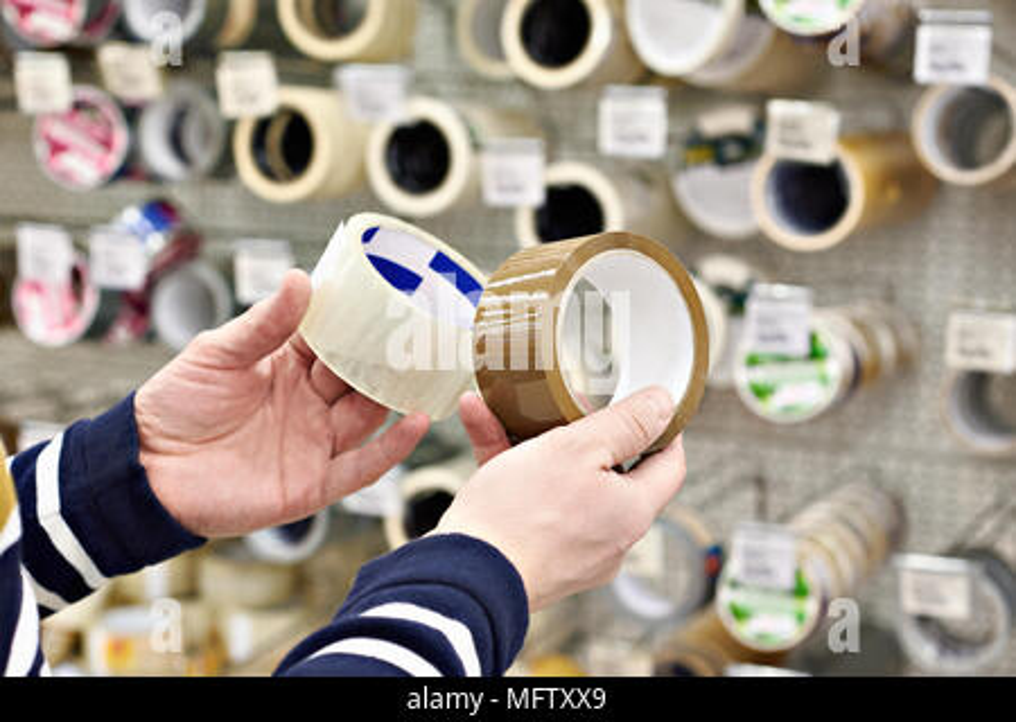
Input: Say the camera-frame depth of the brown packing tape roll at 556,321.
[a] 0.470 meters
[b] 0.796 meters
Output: b
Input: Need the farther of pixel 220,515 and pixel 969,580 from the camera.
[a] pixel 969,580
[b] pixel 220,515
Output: a
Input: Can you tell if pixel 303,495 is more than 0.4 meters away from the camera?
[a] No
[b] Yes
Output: b
